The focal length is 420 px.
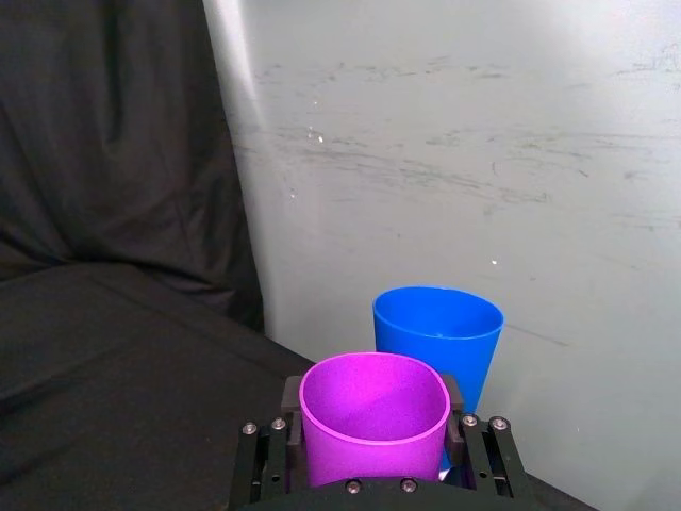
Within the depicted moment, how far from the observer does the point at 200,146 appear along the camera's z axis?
0.75 meters

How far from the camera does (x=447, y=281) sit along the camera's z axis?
63.4 cm

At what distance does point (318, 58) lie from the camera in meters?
0.66

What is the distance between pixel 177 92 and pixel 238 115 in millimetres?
155

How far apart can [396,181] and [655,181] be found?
321 millimetres

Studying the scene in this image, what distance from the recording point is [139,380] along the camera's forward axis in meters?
0.44

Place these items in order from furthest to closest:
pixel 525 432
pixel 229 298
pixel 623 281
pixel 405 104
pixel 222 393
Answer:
pixel 229 298
pixel 525 432
pixel 405 104
pixel 623 281
pixel 222 393

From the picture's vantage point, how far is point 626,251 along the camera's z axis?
458 mm

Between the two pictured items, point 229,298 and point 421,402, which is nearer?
point 421,402

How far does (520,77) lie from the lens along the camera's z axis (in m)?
0.47

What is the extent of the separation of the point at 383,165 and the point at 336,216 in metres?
0.15

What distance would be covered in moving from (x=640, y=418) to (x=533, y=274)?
8.50 inches

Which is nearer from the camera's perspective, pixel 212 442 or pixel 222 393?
pixel 212 442

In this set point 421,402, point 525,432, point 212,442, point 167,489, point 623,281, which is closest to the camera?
point 421,402

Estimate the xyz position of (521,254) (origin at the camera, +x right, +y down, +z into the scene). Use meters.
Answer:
(0.235, -0.002, 0.540)

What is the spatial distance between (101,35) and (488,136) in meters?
0.57

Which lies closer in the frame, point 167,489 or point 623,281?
point 167,489

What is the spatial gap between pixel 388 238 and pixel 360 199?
0.08 meters

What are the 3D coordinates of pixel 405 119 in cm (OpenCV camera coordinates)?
(9.3, -19.2, 58.9)

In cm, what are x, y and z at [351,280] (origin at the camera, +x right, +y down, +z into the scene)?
(2.2, 4.5, 78.1)

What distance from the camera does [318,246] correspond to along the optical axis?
0.81 metres

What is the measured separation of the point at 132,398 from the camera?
1.357 feet

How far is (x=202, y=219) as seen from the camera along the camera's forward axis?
75.1cm
